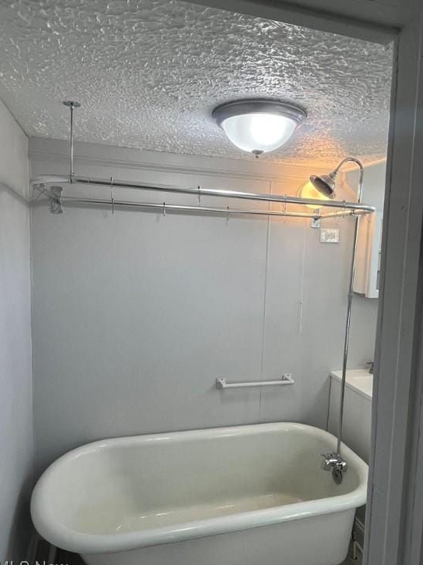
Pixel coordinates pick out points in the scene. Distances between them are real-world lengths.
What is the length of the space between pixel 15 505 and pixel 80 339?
2.63 ft

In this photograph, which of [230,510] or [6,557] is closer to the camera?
[6,557]

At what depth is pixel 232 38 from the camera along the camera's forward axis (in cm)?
91

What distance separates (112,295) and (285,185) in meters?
1.25

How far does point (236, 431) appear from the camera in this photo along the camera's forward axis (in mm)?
2207

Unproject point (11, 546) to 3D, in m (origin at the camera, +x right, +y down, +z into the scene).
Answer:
(-0.83, 1.10, 1.50)

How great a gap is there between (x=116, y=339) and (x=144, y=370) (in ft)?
0.82

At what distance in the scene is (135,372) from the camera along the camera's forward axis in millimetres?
2118

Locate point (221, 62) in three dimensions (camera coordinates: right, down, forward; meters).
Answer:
(0.03, -0.63, 1.04)

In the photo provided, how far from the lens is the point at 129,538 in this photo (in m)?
1.35

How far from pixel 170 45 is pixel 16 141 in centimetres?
102

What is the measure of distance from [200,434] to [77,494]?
719 mm

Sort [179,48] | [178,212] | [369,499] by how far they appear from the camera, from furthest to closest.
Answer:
[178,212], [179,48], [369,499]

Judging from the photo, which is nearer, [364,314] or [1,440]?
[1,440]

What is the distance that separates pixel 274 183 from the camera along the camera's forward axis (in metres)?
2.24

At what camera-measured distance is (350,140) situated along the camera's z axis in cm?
172

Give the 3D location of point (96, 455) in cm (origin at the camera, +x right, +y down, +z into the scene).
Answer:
(-63, 95, 198)

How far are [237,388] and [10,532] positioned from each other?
1.33 m

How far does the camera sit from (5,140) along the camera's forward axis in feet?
4.70

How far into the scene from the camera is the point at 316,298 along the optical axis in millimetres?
2362

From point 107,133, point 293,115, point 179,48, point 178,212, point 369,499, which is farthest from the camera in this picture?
point 178,212

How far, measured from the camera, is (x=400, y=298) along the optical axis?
1.82 ft

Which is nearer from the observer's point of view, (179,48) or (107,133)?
(179,48)
